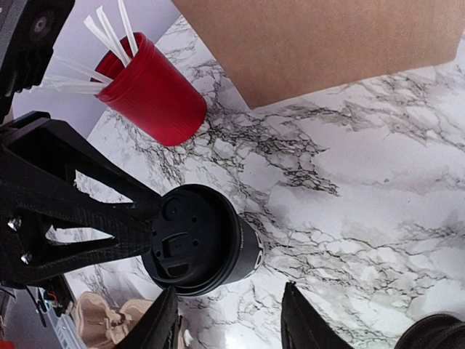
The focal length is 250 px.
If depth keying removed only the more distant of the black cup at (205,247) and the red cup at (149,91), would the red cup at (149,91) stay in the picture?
no

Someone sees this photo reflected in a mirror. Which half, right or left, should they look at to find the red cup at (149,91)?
right

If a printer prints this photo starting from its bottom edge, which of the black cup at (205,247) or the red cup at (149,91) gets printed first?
the black cup

